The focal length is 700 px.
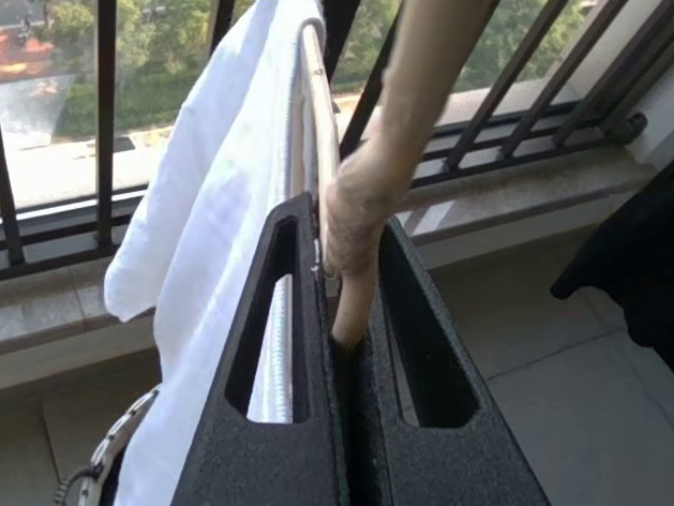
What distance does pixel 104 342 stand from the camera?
90.9 cm

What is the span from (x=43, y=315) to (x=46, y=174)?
184 millimetres

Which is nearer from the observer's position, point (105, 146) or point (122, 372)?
point (105, 146)

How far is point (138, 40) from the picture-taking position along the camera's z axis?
0.648 m

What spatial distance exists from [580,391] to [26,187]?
1046 millimetres

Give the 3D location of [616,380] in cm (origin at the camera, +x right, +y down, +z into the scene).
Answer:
(53.2, 24.2, 138.9)

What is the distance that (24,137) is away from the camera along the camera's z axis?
682 millimetres

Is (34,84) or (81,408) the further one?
(81,408)

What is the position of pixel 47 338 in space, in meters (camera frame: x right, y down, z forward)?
(-0.352, 0.104, 0.830)

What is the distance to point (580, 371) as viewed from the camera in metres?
1.366

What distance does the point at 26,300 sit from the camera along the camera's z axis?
2.702 ft

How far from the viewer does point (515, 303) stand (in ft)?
4.516

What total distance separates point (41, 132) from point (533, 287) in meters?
1.004

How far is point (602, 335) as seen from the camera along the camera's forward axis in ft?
4.657

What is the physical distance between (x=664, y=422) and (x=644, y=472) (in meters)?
0.116

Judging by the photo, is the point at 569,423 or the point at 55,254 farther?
the point at 569,423

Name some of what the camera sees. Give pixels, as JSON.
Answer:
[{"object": "T-shirt", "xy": [203, 205]}, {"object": "hanger", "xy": [428, 55]}]

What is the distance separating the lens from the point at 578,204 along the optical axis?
126.1 centimetres
